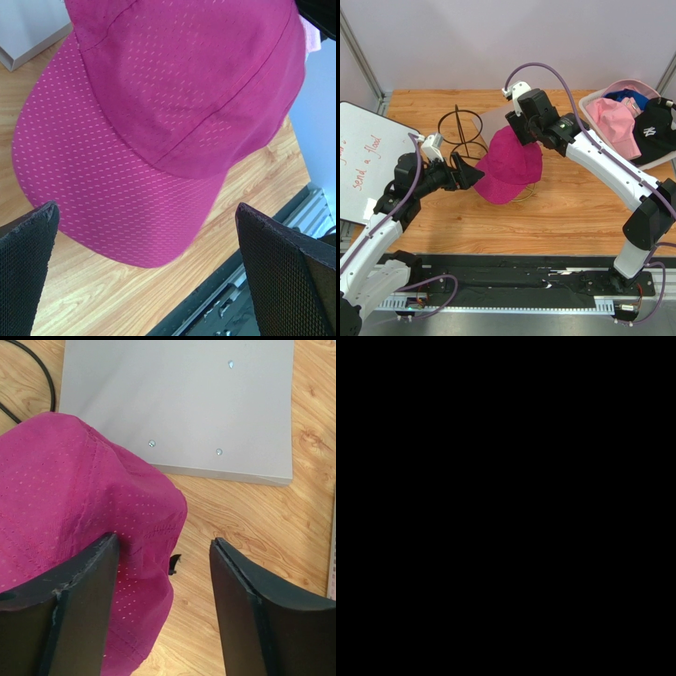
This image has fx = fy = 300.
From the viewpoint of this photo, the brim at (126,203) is 0.21 m away.
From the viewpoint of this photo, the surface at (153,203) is 0.21 m away.
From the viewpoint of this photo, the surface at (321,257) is 0.08 m away.
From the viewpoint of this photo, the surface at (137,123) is 0.19 m away.
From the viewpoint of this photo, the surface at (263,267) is 0.12 m away.
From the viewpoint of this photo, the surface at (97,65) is 0.19 m away.
